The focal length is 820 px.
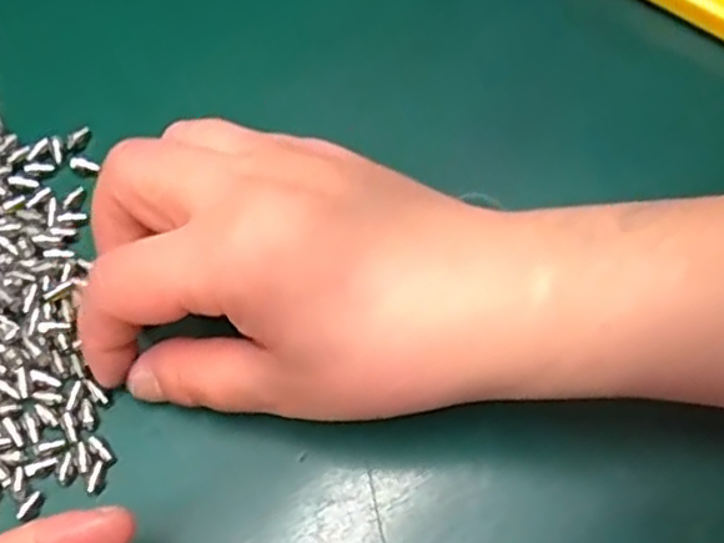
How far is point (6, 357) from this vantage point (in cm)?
25.1

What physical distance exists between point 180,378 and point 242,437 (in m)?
0.03

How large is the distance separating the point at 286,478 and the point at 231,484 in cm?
1.7

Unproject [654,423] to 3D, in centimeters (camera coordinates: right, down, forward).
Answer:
(8.8, 4.7, 24.8)

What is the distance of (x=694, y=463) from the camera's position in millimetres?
246

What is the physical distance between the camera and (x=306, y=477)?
247 mm

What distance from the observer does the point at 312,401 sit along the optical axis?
0.737 ft

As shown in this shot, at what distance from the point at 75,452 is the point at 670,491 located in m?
0.18

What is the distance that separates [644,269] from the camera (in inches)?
8.40

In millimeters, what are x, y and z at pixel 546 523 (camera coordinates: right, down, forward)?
(54, 75, 237)

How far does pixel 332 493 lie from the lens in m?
0.24

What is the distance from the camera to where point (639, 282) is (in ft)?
0.70

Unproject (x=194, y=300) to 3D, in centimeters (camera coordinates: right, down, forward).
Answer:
(-4.4, 0.8, 21.4)

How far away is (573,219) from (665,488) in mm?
86

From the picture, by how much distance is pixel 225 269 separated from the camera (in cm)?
20.9

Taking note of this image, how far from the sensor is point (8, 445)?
0.24 m
